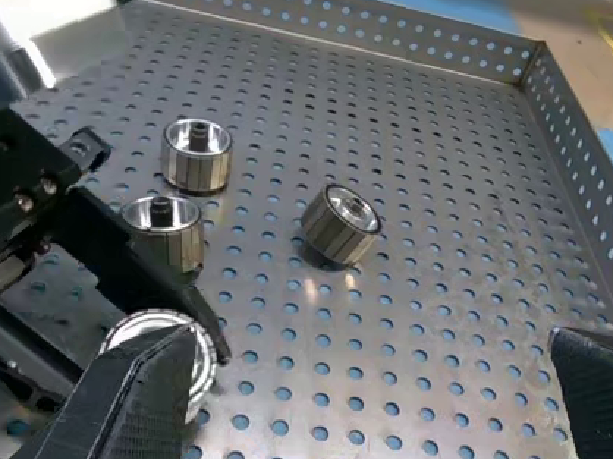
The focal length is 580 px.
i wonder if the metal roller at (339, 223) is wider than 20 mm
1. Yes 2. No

1. Yes

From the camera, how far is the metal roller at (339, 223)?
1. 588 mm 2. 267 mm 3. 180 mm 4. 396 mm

2. 267 mm

